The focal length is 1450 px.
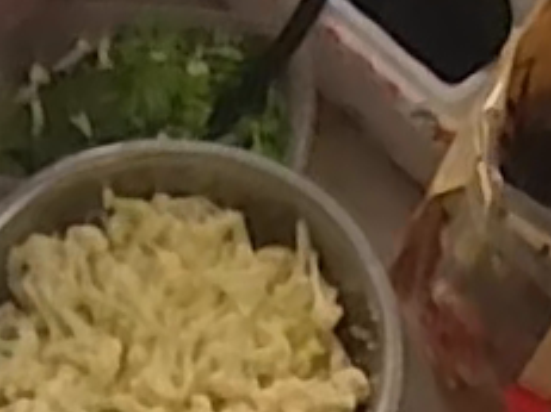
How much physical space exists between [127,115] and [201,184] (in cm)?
6.5

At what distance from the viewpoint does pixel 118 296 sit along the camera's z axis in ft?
2.59

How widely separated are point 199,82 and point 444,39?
0.15 m

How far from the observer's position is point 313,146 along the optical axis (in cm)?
91.7

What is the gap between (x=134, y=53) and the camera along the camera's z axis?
89.9 centimetres

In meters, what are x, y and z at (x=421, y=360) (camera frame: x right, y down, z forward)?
(0.084, 0.089, 0.832)

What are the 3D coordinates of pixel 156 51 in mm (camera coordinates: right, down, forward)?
(-74, -96, 901)

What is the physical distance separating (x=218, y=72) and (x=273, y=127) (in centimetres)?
4.8

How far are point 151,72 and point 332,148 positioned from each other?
0.12m

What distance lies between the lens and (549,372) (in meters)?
0.74

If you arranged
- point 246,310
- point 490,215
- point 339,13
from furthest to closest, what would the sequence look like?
point 339,13 → point 246,310 → point 490,215

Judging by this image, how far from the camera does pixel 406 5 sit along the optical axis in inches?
33.77

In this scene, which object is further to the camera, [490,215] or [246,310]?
[246,310]

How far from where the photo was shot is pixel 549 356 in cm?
72.3

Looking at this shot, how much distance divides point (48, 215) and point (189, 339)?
11.0 cm

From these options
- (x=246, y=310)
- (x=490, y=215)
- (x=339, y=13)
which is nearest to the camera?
(x=490, y=215)

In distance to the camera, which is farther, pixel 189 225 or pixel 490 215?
pixel 189 225

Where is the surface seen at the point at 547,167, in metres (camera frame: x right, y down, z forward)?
(0.140, -0.020, 0.742)

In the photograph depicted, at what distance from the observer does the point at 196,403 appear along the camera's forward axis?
29.70 inches

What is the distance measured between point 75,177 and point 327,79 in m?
0.18

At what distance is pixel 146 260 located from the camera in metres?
0.80

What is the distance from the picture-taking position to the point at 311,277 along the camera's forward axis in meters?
0.80
